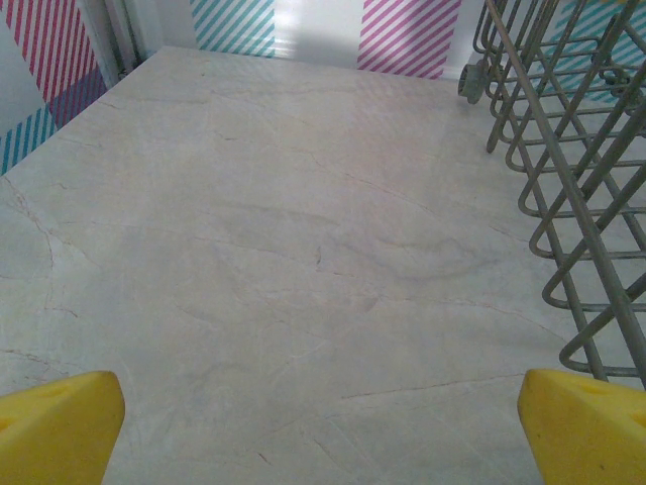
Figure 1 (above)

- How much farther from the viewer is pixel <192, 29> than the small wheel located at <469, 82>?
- 7.5 centimeters more distance.
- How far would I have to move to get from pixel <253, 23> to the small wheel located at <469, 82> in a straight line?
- Looks like 22.2 centimeters.
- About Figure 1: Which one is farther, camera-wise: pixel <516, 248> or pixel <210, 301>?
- Pixel <516, 248> is further.
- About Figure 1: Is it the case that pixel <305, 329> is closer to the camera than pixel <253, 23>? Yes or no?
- Yes.
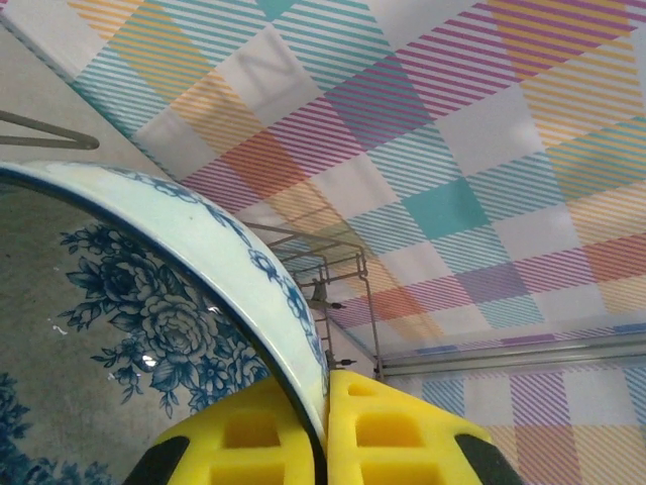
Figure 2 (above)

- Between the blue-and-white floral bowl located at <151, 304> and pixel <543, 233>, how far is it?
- Best guess: 52.8 centimeters.
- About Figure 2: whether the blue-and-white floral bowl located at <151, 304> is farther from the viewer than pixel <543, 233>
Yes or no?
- No.
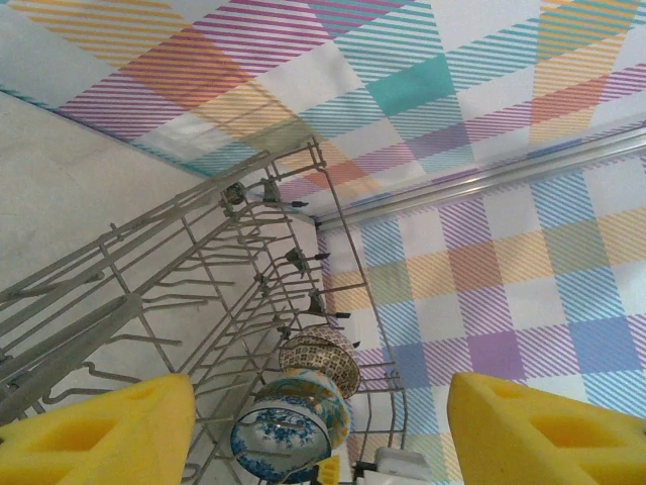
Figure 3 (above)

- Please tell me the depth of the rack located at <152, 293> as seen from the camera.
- Estimated at 42.8 centimeters.
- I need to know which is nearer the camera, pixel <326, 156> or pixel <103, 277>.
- Pixel <103, 277> is nearer the lens.
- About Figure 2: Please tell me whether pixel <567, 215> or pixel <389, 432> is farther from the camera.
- Probably pixel <567, 215>.
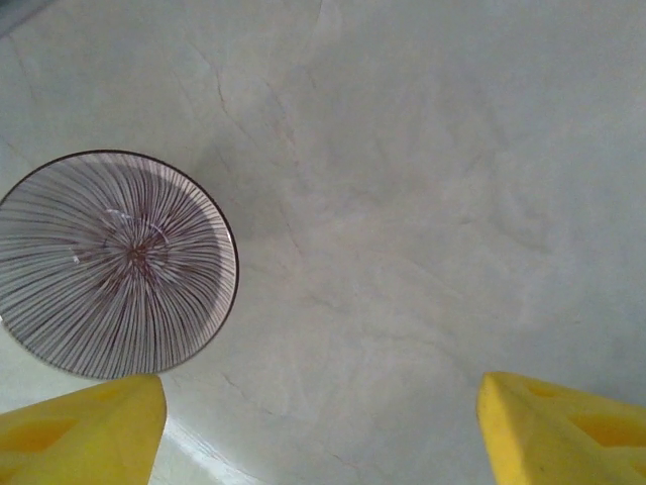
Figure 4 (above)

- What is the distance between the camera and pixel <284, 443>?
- 29.4 centimeters from the camera.
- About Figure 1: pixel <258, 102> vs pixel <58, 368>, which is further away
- Pixel <258, 102> is farther.
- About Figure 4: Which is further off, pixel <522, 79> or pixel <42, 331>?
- Pixel <522, 79>, I'd say.
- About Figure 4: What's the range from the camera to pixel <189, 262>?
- It's roughly 23.5 centimeters from the lens.
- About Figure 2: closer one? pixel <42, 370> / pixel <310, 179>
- Pixel <42, 370>.
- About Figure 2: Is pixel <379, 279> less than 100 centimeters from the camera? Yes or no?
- Yes.
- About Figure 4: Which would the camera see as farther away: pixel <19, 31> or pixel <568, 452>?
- Pixel <19, 31>, by depth.
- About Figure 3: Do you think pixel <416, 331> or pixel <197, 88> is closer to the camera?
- It's pixel <197, 88>.
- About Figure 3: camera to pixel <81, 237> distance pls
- 37.0 centimeters.
